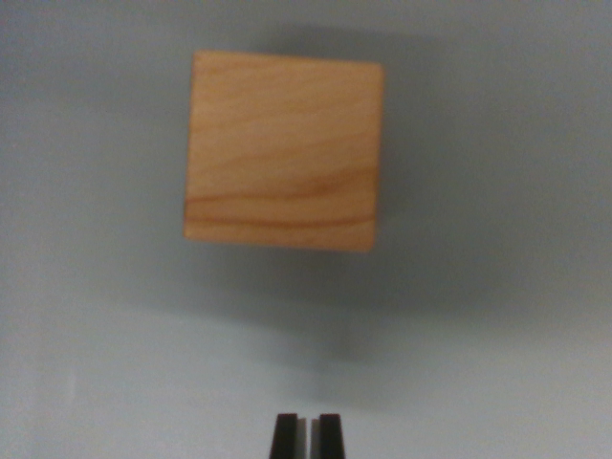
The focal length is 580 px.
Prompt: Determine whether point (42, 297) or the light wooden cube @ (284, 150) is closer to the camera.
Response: The light wooden cube @ (284, 150).

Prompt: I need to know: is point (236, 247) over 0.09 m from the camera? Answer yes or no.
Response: Yes.

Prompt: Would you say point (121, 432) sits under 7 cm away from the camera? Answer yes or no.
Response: No.

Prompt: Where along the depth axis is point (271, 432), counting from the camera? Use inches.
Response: 7.0 in.

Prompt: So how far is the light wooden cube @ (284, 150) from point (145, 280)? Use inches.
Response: 2.7 in.

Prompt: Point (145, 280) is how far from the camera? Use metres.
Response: 0.177 m.

